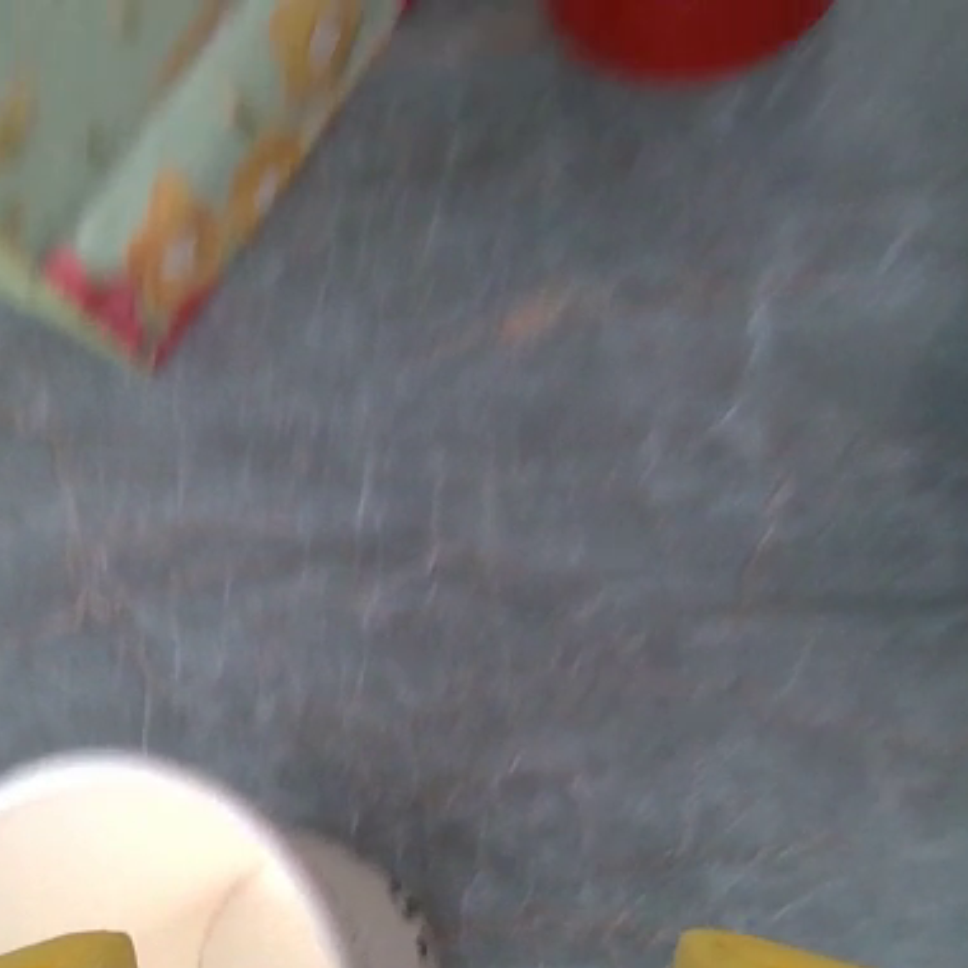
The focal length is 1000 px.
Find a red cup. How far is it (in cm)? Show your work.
Pixel: (664, 44)
Opposite edges: (567, 39), (796, 39)
Apparent span = 796 - 567 = 229 px
Actual span ≈ 6.4 cm
Depth = focal length * actual span / apparent span = 1000 * 6.4 / 229 = 27.9 cm
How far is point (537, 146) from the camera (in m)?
0.293
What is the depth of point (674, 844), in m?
0.234
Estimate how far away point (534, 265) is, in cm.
28.3
